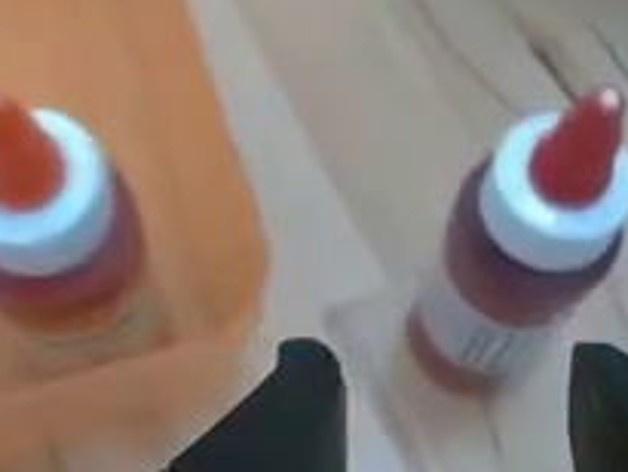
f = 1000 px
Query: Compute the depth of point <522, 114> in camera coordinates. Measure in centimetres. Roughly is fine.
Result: 30 cm
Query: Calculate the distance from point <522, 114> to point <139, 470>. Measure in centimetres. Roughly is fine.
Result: 15 cm
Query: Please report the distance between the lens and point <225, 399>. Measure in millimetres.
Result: 262 mm
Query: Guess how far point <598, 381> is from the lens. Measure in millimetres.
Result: 93 mm
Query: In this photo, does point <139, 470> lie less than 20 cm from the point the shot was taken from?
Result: No
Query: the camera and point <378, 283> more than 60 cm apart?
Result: No
